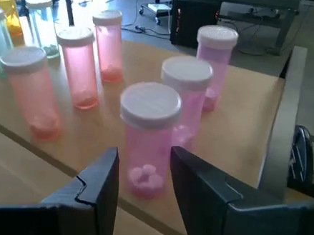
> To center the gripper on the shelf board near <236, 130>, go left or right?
right
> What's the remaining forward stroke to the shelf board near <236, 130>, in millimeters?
66 mm
